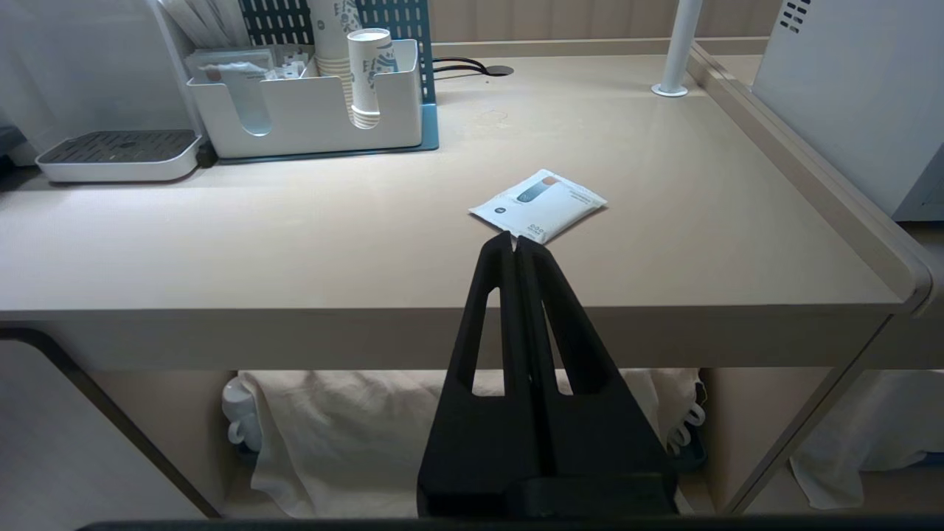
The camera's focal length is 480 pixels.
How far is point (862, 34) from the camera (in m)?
0.522
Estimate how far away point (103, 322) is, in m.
0.474
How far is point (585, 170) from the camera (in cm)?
61.6
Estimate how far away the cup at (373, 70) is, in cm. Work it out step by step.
Actual span: about 5.7 cm
Edge pixels: (352, 72), (396, 68)
Span in pixels = sqrt((396 - 352)^2 + (72 - 68)^2) = 44 px
Distance = focal length * actual span / span in pixels = 480 * 5.7 / 44 = 62.2 cm
